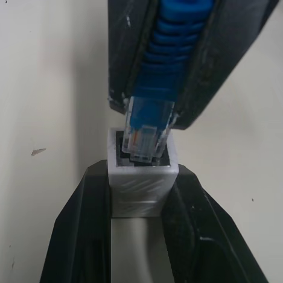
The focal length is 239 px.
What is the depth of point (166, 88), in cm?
5.4
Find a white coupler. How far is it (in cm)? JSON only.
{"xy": [142, 182], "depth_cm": 7.3}
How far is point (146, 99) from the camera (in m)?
0.058
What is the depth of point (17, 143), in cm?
11.0
